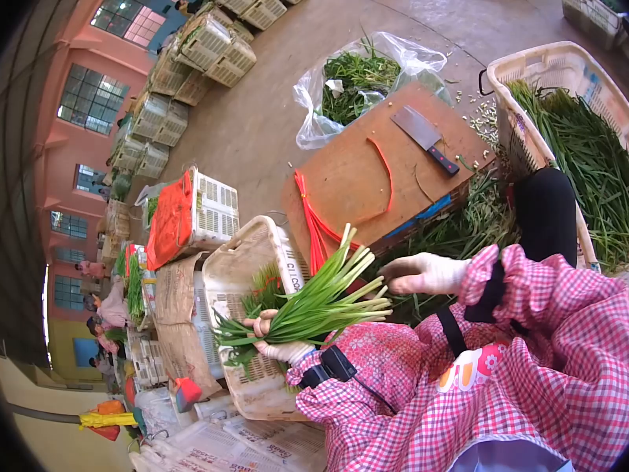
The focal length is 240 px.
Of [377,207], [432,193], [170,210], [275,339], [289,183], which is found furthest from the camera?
[170,210]

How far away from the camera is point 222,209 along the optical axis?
1328 millimetres

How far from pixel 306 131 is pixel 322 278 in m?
0.667

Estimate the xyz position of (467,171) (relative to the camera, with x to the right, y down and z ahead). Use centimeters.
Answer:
(37.1, -15.5, 48.9)

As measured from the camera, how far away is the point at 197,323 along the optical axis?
1.060 m

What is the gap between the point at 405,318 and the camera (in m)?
0.678

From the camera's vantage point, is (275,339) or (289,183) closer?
(275,339)

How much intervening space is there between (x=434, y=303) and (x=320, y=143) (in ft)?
2.249

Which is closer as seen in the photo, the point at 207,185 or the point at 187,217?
the point at 187,217

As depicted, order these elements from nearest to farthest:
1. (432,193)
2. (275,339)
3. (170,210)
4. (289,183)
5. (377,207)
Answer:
1. (275,339)
2. (432,193)
3. (377,207)
4. (289,183)
5. (170,210)

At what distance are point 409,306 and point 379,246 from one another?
0.714 ft

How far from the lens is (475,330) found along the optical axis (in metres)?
0.340

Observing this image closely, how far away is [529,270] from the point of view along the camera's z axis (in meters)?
0.236

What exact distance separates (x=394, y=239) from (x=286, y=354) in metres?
0.510

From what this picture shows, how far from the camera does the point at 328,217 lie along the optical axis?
2.314 feet

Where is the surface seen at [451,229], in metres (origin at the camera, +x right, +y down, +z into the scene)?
(0.403, -0.017, 0.632)

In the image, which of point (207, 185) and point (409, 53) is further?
point (207, 185)

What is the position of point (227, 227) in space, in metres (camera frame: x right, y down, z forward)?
(-0.500, -0.049, 1.326)

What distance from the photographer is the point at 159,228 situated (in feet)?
4.214

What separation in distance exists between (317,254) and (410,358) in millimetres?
390

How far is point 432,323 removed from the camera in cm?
46.9

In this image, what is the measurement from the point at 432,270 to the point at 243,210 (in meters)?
1.292

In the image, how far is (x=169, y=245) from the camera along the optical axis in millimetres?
1192
